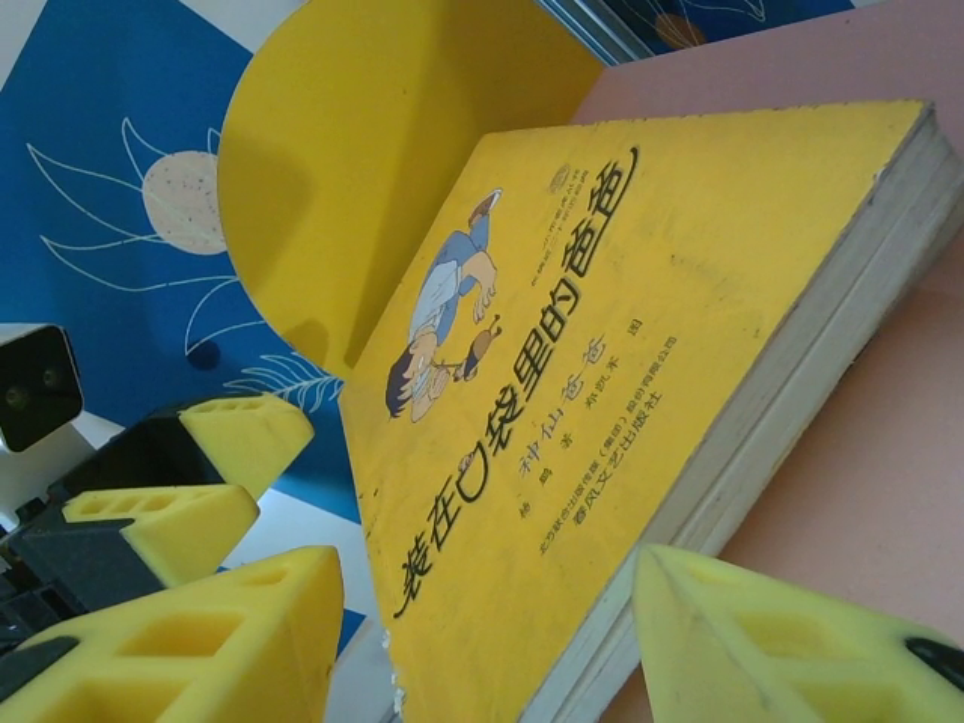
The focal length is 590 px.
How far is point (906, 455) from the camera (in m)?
0.094
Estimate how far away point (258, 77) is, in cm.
24.4
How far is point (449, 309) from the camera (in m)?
0.208
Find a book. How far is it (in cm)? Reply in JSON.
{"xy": [634, 302], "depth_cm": 11.6}
